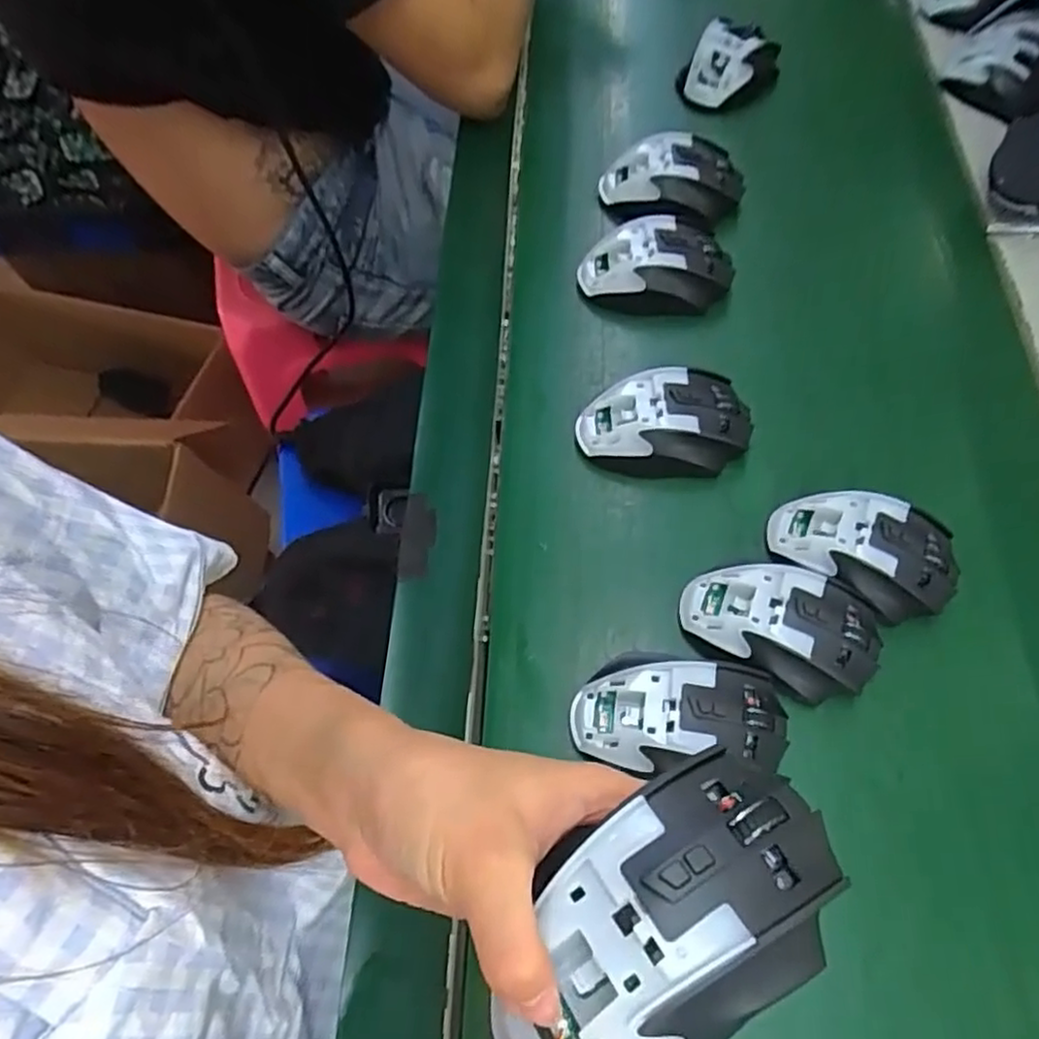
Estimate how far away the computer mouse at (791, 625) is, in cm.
40.5
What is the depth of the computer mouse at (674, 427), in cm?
46.7
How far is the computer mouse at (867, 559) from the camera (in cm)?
42.9
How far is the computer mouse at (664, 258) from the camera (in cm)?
53.3
